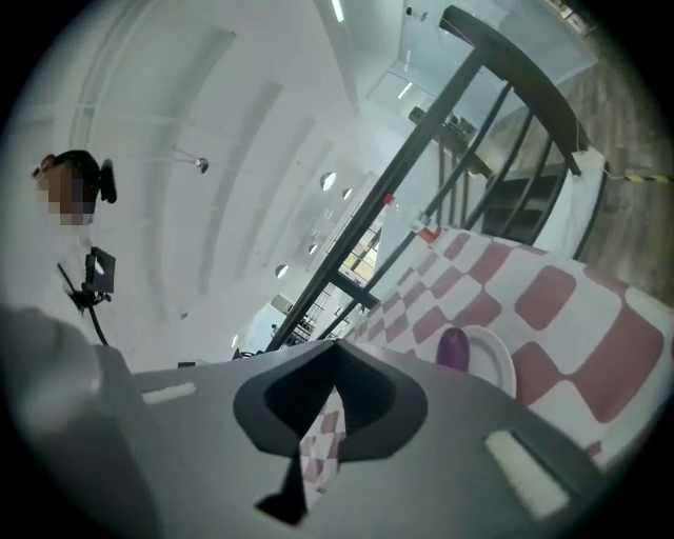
line length point (277, 175) to the eggplant at (453, 347) (m) ... 4.59
viewer distance to point (245, 135) (m) ... 2.30
point (249, 185) behind point (441, 213) (depth) (m) ... 1.40
